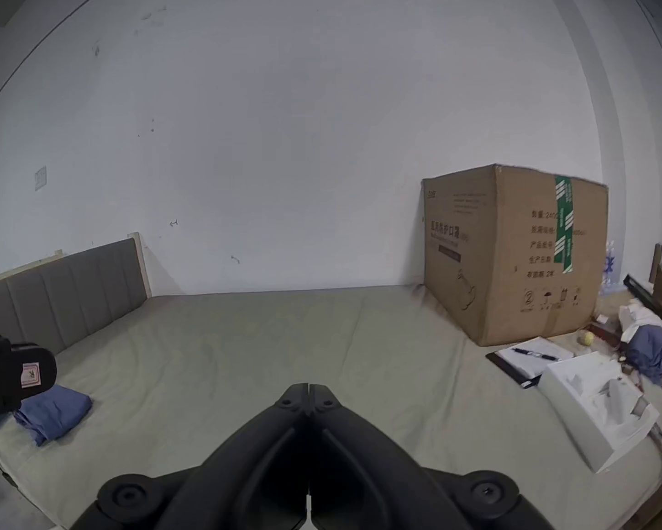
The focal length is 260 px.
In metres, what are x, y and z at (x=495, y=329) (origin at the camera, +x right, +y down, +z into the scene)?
(0.475, 0.177, 0.641)

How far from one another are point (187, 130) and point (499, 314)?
1.521 metres

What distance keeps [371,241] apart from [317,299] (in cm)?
37.7

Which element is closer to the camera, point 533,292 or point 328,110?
point 533,292

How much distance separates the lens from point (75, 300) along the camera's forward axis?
2.334 ft

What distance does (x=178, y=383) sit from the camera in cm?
53.0

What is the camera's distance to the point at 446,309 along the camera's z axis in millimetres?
936

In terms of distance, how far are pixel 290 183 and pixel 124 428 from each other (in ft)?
3.618

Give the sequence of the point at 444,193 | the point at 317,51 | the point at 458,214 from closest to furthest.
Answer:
the point at 458,214 < the point at 444,193 < the point at 317,51

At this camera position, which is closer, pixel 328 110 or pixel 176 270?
pixel 328 110

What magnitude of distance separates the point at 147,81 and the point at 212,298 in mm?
1331

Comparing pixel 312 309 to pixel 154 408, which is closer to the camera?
pixel 154 408

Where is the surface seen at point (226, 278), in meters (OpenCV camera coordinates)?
(-0.535, 0.069, 1.255)

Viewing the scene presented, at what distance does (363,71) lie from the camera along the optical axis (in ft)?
3.318

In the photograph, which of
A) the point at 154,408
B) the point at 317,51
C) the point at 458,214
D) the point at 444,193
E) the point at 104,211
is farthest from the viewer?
the point at 104,211

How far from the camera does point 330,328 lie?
32.40 inches

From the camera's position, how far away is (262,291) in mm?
1218

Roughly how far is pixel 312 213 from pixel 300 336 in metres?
0.612

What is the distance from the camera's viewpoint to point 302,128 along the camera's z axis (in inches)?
42.89

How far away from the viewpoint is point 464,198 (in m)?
0.743

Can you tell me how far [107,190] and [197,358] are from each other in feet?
4.301

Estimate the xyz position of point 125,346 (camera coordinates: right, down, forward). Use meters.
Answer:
(-0.714, 0.279, 0.685)

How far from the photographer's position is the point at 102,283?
2.891 feet
